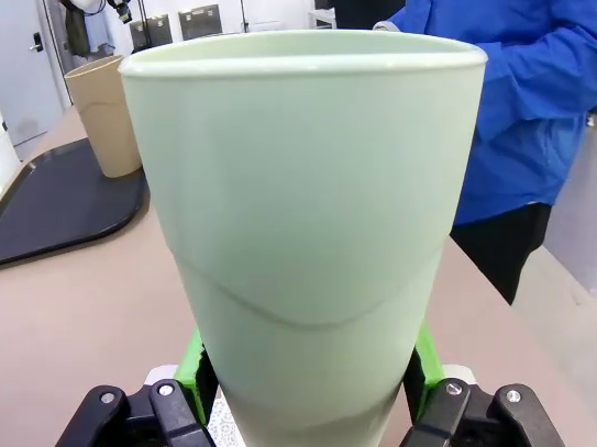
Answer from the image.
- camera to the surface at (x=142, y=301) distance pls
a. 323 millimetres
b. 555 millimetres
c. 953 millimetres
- a. 323 millimetres
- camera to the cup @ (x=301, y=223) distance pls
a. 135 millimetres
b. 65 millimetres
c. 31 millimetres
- b. 65 millimetres
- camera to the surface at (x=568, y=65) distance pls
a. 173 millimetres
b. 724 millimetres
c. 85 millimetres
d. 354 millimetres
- d. 354 millimetres
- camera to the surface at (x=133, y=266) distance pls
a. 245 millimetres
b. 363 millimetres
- b. 363 millimetres
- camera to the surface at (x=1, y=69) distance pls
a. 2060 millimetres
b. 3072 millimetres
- b. 3072 millimetres
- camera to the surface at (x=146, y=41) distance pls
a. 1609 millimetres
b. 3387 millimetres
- b. 3387 millimetres
